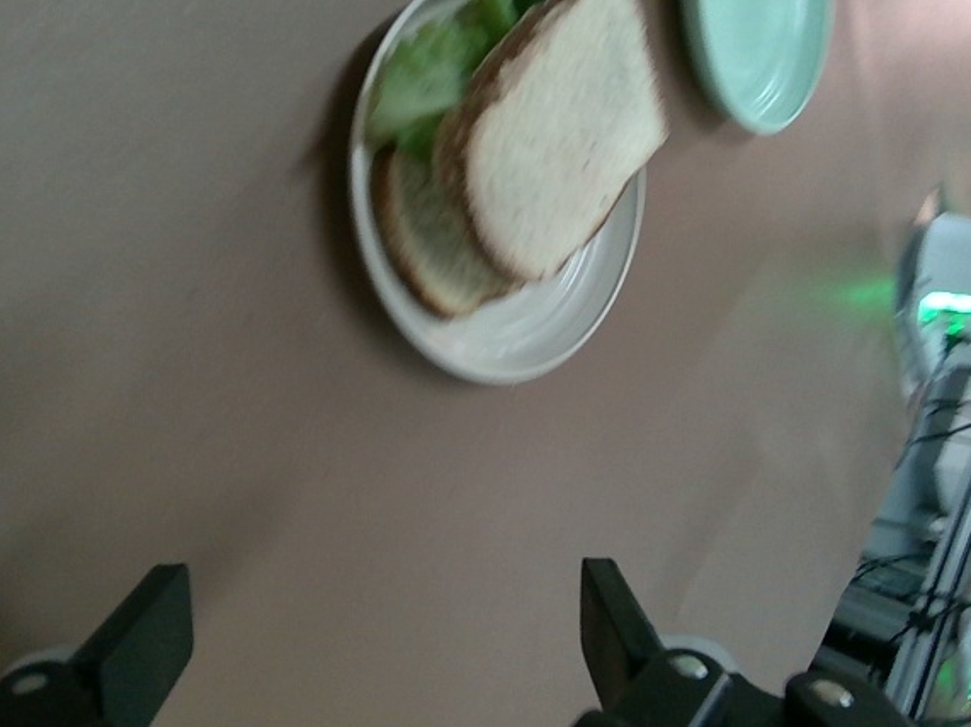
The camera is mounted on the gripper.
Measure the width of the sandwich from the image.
14.9 centimeters
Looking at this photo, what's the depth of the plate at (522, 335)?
36.7 centimeters
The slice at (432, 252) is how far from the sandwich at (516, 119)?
7.3 centimeters
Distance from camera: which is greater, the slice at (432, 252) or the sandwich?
the slice
